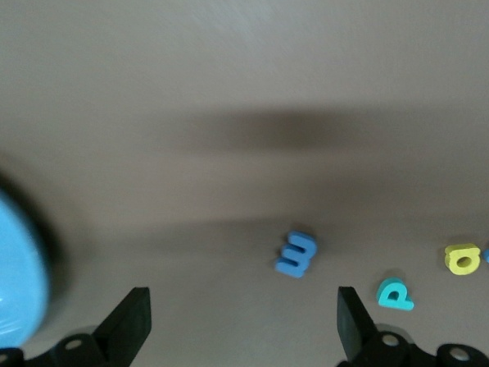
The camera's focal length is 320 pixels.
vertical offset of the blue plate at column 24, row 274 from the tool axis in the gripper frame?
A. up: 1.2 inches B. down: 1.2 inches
B
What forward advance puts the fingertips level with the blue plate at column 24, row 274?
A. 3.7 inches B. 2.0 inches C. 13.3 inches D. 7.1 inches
A
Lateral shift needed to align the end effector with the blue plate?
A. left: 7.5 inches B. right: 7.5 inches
A
